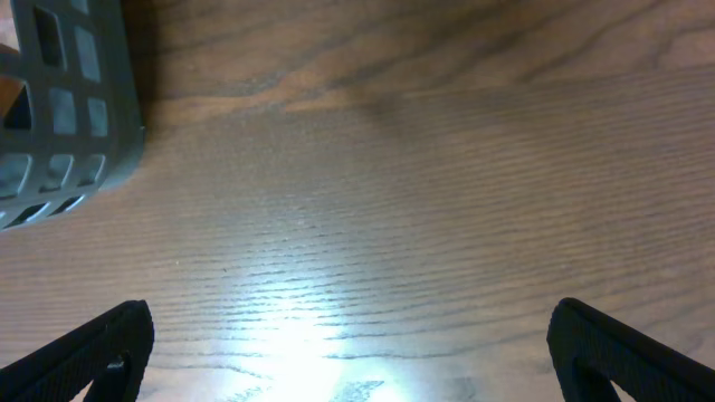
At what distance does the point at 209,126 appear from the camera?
234mm

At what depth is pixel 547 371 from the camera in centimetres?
22.8

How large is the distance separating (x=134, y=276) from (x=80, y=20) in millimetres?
161

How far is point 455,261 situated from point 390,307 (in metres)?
0.051

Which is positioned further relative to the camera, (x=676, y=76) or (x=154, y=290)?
(x=154, y=290)

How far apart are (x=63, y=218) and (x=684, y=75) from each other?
1.319 feet

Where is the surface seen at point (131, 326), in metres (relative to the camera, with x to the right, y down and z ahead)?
(-0.051, 0.029, 0.082)

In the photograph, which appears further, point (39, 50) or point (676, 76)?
point (676, 76)

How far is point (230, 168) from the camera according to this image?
23.6 cm

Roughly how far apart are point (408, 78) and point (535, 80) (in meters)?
0.074

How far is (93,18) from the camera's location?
0.193 m

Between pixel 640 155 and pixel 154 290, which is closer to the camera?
pixel 640 155

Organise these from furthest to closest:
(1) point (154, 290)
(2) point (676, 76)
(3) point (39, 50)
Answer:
(1) point (154, 290), (2) point (676, 76), (3) point (39, 50)

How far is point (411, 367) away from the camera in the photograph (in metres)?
0.237

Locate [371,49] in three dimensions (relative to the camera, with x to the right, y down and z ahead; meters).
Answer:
(0.010, -0.091, 0.219)

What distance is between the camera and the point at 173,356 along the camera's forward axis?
254mm

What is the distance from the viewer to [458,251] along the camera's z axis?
22.6 cm

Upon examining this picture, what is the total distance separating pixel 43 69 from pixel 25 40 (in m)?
0.012

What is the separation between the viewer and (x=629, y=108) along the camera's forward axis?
0.680ft

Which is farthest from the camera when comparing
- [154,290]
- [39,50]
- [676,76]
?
[154,290]

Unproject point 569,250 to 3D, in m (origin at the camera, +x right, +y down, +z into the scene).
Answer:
(0.131, 0.031, 0.219)

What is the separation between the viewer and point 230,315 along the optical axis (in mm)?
246

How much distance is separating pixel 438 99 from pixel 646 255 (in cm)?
15.5
